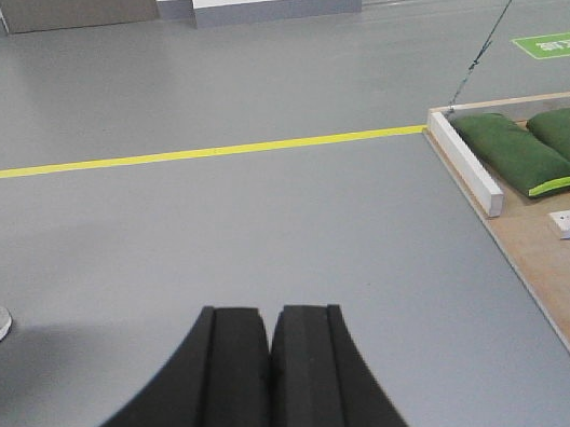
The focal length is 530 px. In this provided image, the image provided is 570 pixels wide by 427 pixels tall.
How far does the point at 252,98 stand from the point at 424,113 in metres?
0.715

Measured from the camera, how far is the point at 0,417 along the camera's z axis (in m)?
1.112

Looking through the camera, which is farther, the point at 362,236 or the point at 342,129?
the point at 342,129

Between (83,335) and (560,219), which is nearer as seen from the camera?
(83,335)

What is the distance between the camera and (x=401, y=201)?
5.280 feet

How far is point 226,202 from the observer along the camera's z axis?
5.479ft

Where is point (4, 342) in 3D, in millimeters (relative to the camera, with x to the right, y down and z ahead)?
(-671, 309, 1276)

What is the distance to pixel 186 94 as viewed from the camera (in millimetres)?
2349

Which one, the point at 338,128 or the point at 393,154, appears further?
the point at 338,128

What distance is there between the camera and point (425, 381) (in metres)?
1.112

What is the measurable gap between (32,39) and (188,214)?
2.164 m

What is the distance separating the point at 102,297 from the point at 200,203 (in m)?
0.441

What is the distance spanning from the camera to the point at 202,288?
137.2 cm

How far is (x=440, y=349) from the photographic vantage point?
117.2 cm

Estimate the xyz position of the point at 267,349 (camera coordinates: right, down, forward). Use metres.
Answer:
(-0.004, 0.032, 0.124)

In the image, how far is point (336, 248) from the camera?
4.781 feet

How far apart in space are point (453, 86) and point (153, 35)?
5.646 ft

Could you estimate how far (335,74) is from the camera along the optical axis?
2.388 m

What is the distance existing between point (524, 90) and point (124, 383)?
6.057 ft

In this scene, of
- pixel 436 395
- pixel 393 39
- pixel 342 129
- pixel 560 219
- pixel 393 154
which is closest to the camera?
pixel 436 395

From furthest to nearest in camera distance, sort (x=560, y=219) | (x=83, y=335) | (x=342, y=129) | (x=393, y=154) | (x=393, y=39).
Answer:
(x=393, y=39) → (x=342, y=129) → (x=393, y=154) → (x=560, y=219) → (x=83, y=335)

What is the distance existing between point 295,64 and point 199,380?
253.5 cm

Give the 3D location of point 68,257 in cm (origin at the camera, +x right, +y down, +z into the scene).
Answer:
(-61.6, 12.4, 151.3)
